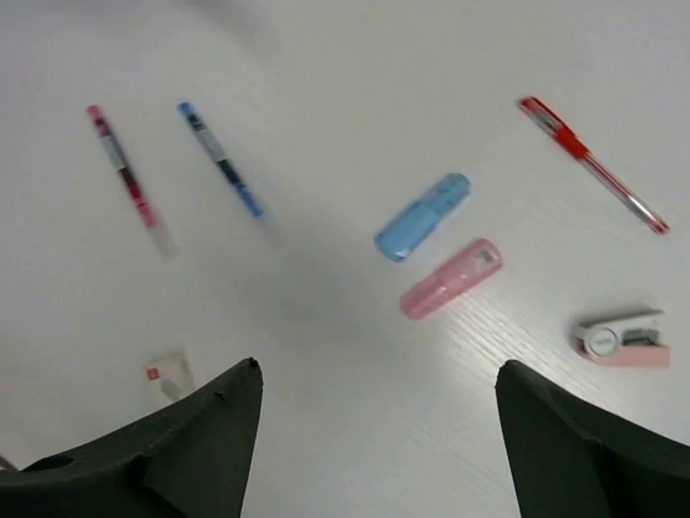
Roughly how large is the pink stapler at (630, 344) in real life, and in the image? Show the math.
True span ≈ 5.9 cm
Endpoints: (582, 353), (659, 339)
Apparent span = √((659 - 582)² + (353 - 339)²) = 78 px
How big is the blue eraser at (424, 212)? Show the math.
True span ≈ 8.6 cm
Endpoints: (383, 254), (462, 174)
Apparent span = √((462 - 383)² + (254 - 174)²) = 112 px
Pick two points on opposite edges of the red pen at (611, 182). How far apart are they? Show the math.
True span ≈ 14.9 cm
Endpoints: (525, 99), (663, 233)
Apparent span = √((663 - 525)² + (233 - 99)²) = 192 px
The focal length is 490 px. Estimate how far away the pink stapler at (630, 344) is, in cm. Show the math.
Depth = focal length · true span / apparent span = 490 · 5.9 / 78 = 37.1 cm
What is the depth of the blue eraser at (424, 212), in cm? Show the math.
Depth = focal length · true span / apparent span = 490 · 8.6 / 112 = 37.6 cm
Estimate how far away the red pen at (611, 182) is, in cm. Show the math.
Depth = focal length · true span / apparent span = 490 · 14.9 / 192 = 38.0 cm
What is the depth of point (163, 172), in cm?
39.7
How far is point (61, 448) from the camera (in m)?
0.40
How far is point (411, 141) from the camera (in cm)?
38.7
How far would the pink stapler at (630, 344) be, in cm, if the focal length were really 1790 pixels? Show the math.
Depth = focal length · true span / apparent span = 1790 · 5.9 / 78 = 135.4 cm
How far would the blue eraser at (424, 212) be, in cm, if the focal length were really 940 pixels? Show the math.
Depth = focal length · true span / apparent span = 940 · 8.6 / 112 = 72.2 cm
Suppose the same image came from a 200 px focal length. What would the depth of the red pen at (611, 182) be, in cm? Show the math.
Depth = focal length · true span / apparent span = 200 · 14.9 / 192 = 15.5 cm
